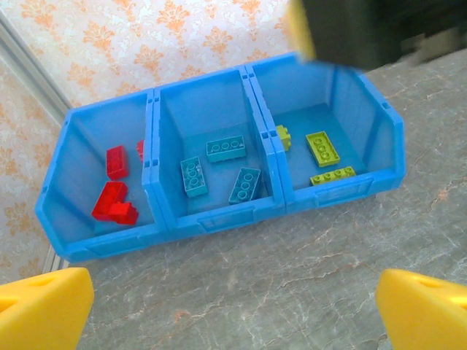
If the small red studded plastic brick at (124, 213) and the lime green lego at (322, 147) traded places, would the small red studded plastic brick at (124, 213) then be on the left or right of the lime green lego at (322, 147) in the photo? right
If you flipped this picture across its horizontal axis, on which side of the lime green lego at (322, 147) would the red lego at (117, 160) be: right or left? left
